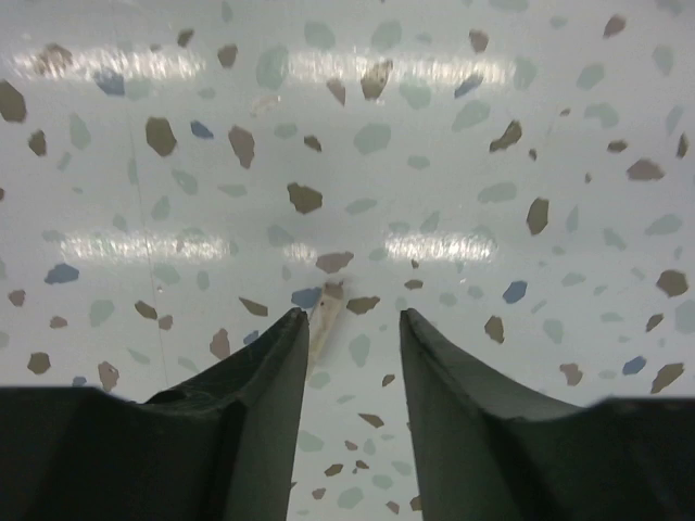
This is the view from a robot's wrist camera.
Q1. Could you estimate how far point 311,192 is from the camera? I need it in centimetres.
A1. About 22.6 cm

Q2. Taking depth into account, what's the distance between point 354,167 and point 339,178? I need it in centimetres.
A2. About 1.0 cm

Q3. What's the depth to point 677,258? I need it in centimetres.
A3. About 24.9 cm

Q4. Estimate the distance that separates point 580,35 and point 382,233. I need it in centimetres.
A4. About 13.8 cm

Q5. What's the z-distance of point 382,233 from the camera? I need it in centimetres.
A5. About 23.5 cm

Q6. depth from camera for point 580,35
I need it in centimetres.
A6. About 20.7 cm

